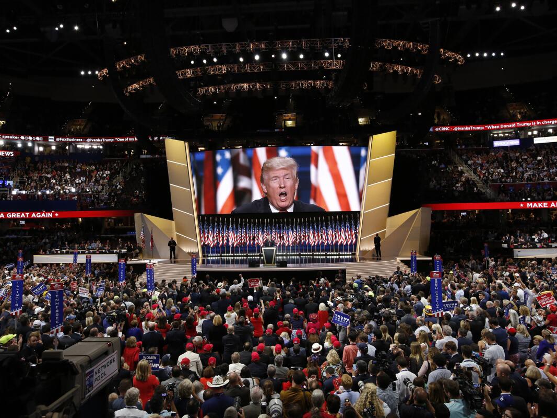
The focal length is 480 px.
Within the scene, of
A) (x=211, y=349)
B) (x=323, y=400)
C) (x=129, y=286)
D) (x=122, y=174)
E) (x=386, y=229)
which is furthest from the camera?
(x=122, y=174)

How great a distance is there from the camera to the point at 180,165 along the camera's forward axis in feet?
107

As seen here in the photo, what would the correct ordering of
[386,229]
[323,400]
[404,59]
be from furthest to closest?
[386,229] > [404,59] > [323,400]

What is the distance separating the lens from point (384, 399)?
19.1 feet

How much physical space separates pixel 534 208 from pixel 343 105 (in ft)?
68.2

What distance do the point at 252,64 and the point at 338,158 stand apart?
9.10 metres

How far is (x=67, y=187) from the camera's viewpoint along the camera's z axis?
3966 cm

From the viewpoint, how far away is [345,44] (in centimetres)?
2475

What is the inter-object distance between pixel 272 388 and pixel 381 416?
4.78 ft

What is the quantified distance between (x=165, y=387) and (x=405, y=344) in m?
4.14

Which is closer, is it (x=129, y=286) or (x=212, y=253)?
(x=129, y=286)

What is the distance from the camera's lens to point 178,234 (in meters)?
33.8

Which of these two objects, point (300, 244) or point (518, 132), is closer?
point (300, 244)

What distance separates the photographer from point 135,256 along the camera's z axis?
104 feet

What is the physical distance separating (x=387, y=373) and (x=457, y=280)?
12.7 metres

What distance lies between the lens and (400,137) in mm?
38463

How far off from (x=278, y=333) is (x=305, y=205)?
22673 mm

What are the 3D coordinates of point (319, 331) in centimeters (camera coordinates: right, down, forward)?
(92, 270, 1065)

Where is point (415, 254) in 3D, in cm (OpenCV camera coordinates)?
(683, 225, 2394)

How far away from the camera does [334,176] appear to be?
32236 mm

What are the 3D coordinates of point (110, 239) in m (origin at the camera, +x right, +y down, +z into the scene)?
(-13.26, 2.42, 38.05)

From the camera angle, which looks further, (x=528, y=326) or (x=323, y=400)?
(x=528, y=326)

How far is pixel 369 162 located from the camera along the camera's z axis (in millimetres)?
31852
